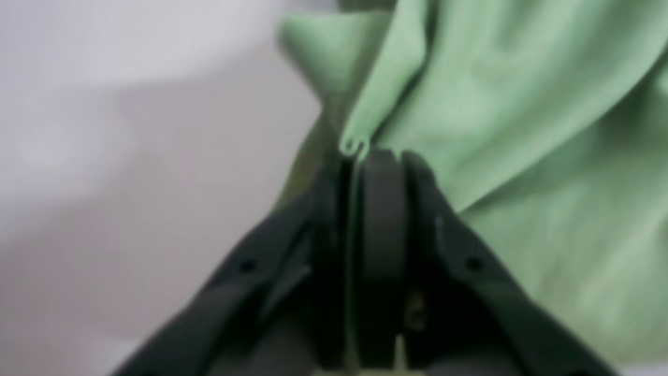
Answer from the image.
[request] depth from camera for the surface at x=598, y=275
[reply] 13.6 cm.
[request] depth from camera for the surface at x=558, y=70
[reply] 13.9 cm.
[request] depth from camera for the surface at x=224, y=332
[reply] 7.0 cm.
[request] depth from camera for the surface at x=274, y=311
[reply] 8.0 cm.
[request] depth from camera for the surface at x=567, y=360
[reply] 6.3 cm.
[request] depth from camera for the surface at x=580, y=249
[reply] 13.6 cm.
